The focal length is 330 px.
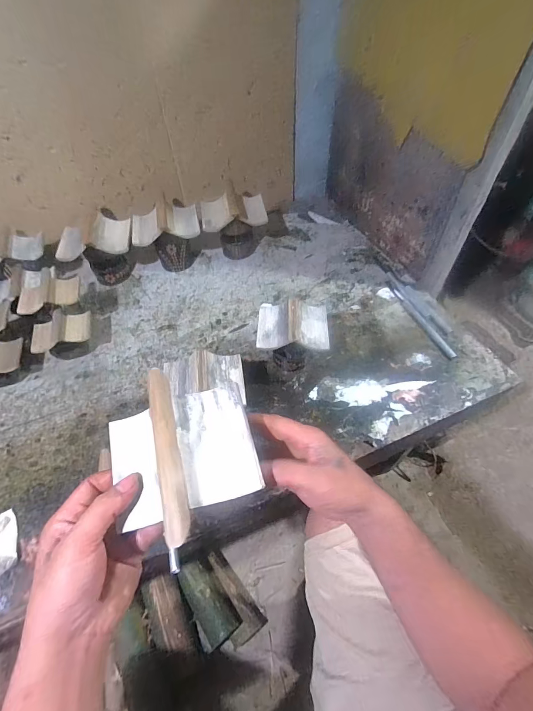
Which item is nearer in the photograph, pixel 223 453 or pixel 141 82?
pixel 223 453

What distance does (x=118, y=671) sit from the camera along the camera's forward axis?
0.679m

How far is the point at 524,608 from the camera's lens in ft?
2.757

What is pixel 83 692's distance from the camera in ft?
0.778

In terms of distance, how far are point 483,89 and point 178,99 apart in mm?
580

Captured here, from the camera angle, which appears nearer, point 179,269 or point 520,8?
point 520,8

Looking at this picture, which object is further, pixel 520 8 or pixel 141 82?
pixel 141 82

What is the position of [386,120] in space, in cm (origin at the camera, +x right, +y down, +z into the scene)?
(24.9, -48.5, 69.2)

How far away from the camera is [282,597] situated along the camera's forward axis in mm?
855

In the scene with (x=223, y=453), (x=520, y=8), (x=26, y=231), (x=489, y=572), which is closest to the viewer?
(x=223, y=453)

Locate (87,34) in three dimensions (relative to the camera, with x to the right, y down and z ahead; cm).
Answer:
(-31.8, -57.1, 59.6)

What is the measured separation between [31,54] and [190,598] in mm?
1121

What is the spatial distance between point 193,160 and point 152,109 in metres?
0.132

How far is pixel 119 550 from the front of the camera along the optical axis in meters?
0.276

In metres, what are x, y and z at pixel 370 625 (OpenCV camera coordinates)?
(0.119, 0.308, 0.382)

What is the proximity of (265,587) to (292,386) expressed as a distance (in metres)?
0.607

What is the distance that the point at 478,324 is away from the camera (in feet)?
3.054

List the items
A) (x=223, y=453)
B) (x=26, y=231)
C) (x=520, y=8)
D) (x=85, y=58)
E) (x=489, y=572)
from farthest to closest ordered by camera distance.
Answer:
(x=489, y=572)
(x=26, y=231)
(x=85, y=58)
(x=520, y=8)
(x=223, y=453)

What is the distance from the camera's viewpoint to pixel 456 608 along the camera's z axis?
307 millimetres

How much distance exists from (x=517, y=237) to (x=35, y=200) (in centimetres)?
124.0

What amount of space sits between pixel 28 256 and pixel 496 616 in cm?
93.3

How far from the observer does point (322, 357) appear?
0.658 m

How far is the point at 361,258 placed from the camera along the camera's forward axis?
82.8cm
